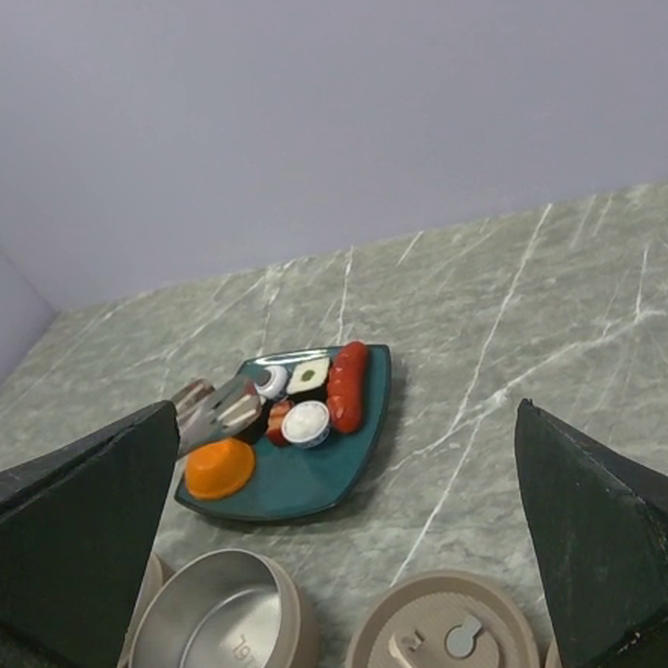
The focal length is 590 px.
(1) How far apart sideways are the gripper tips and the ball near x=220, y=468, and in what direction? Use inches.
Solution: Something like 4.6 in to the left.
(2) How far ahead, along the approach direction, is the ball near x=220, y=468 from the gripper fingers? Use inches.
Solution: 6.1 in ahead.
